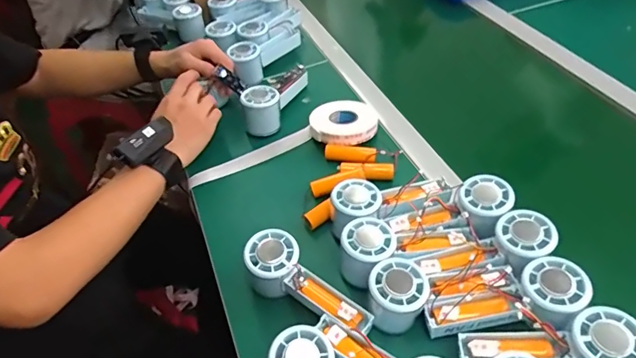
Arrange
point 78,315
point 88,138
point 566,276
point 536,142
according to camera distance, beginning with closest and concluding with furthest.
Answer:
point 566,276 < point 78,315 < point 88,138 < point 536,142

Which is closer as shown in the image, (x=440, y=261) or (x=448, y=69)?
(x=440, y=261)

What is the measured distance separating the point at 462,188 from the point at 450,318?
15.2cm

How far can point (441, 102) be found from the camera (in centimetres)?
174.1

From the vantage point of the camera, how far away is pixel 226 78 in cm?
68.0

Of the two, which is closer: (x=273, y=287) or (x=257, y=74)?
(x=273, y=287)

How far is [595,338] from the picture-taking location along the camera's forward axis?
374mm

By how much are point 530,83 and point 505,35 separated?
0.192m

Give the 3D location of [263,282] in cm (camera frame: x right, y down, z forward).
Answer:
(-5.8, 11.1, 46.6)

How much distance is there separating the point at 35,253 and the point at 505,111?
1563 mm

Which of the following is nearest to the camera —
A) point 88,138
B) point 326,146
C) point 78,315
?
point 78,315

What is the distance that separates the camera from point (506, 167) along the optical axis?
1.708 metres

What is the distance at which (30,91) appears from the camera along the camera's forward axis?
0.711 meters

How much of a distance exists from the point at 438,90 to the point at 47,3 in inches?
51.92

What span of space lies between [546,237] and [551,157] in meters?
1.325

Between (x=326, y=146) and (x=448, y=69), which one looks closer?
(x=326, y=146)

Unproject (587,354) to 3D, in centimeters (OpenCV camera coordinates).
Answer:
(22.8, 14.9, 37.0)

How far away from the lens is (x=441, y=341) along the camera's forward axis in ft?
1.431

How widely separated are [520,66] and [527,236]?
4.014 ft

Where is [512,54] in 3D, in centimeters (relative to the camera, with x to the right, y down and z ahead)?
(65.6, -42.0, 147.6)

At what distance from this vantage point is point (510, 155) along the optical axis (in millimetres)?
1681

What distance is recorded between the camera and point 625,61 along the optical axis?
33.42 inches

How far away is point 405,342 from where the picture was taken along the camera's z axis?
445 millimetres
